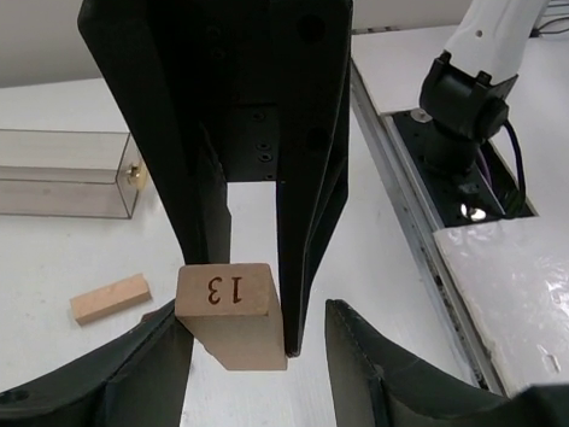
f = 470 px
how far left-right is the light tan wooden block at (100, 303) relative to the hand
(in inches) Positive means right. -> -6.5
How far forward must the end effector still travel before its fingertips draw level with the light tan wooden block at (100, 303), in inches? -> 7.0
